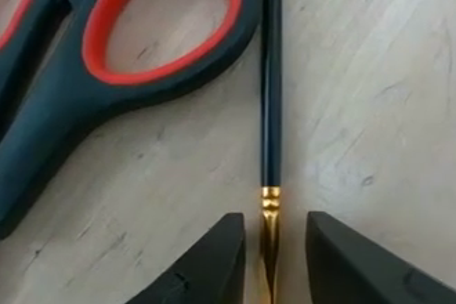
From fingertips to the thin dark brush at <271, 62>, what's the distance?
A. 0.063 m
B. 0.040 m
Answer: B
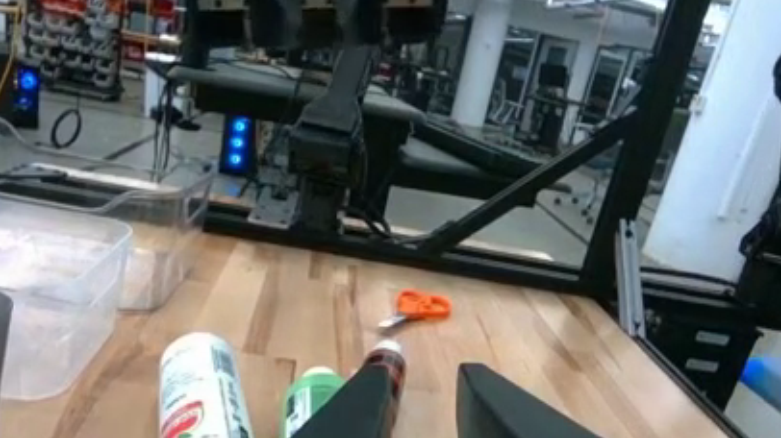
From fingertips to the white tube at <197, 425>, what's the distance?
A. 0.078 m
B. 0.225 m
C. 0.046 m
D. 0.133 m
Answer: B
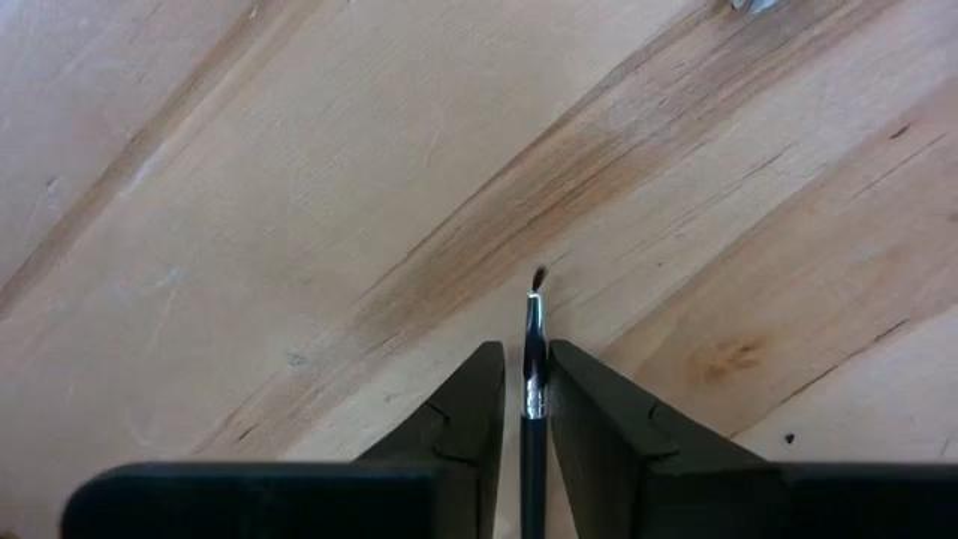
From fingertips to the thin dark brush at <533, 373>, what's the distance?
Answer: 0.004 m
